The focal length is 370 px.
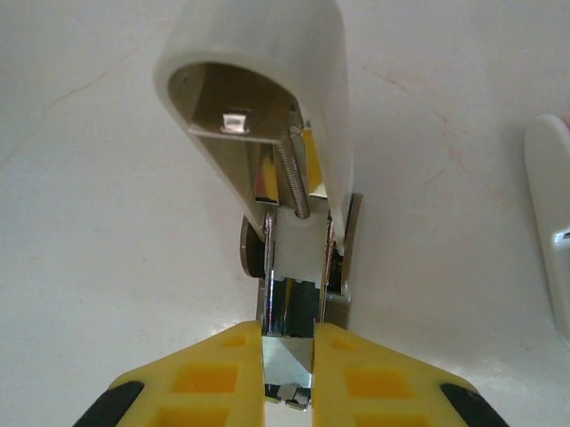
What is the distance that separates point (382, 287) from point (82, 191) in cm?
10.7

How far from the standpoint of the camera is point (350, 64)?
0.101 m

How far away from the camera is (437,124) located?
0.097m

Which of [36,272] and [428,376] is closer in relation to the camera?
[428,376]

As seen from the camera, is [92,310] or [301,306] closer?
[301,306]

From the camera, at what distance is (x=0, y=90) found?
136 mm

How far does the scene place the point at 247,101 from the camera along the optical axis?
0.052 meters

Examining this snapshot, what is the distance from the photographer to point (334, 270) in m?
0.096

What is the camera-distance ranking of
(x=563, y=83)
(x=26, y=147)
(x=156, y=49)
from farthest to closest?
(x=26, y=147) → (x=156, y=49) → (x=563, y=83)

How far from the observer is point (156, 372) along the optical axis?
67 mm

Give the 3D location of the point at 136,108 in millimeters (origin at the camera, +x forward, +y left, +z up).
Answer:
(122, 49, 34)

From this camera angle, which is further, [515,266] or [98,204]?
[98,204]

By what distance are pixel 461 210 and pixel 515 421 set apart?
0.061 meters

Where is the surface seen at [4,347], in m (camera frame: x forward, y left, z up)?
(0.155, 0.117, -0.056)

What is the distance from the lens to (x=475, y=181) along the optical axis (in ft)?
0.317

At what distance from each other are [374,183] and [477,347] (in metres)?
0.053

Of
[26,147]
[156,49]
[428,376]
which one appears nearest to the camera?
[428,376]

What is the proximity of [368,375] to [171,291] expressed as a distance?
0.079 meters

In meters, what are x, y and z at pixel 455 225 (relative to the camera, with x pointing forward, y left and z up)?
(0.099, -0.046, -0.003)

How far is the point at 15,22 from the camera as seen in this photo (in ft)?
0.427

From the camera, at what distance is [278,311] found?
0.094 meters

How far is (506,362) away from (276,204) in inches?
3.03

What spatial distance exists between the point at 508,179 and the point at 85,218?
13.5 centimetres
